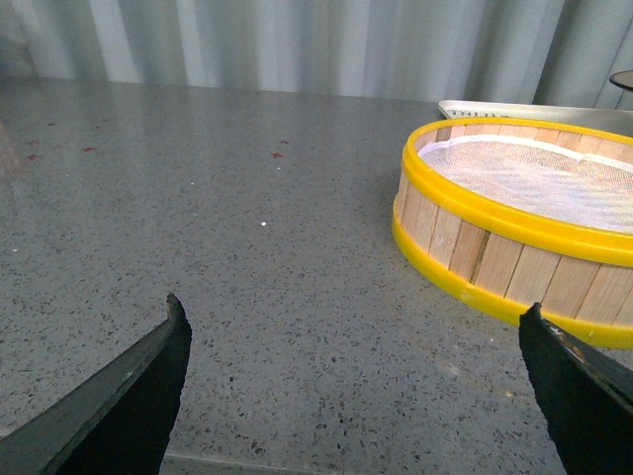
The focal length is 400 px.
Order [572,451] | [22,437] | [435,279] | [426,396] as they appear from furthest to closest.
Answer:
[435,279], [426,396], [572,451], [22,437]

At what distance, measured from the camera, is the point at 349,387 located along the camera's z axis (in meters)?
0.189

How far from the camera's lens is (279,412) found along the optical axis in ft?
0.579

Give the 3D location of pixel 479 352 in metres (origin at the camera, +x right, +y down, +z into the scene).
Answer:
(0.088, 0.059, 0.212)

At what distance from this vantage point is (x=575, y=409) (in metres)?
0.081

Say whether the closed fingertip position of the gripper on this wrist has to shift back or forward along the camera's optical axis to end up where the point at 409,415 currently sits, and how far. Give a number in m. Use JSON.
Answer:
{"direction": "forward", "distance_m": 0.076}

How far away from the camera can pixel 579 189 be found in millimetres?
334

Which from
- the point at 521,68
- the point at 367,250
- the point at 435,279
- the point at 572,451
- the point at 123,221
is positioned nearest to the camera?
the point at 572,451

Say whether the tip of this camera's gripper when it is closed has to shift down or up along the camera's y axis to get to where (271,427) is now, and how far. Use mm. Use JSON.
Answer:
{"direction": "down", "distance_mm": 59}

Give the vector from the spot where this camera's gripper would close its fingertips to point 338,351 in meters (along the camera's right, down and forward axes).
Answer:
(0.003, 0.036, 0.105)

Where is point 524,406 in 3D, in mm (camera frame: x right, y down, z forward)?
(98, 77, 184)

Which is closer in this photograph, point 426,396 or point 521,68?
point 426,396

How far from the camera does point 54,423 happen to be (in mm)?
63

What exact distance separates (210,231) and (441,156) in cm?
21.2

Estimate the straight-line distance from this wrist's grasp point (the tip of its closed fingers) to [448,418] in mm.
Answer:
108

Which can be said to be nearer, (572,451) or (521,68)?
(572,451)

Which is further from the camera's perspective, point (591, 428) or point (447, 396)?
point (447, 396)

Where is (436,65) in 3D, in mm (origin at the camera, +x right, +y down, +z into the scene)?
(214, -314, 696)

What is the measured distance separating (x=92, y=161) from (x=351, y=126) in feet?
1.108

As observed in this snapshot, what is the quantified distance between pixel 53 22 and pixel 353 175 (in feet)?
2.245

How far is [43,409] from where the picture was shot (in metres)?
0.173

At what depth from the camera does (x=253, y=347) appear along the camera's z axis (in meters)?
0.207

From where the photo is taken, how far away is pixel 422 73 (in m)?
0.713

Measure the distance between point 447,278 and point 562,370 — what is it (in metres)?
0.167

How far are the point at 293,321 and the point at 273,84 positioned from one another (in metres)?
0.613

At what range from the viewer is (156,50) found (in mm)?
729

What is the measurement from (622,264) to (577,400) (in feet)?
0.483
